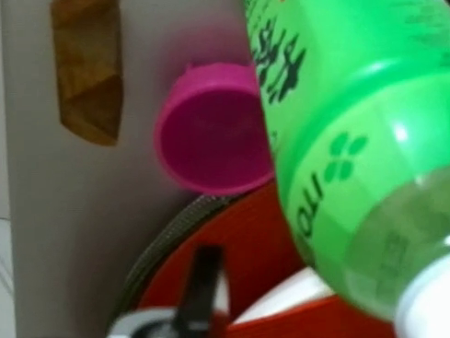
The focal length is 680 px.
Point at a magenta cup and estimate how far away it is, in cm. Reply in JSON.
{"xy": [213, 128], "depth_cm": 28.1}
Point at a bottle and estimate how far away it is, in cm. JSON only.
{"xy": [400, 99], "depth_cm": 14.0}
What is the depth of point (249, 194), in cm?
32.9
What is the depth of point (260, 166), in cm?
29.7
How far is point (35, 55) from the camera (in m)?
0.284
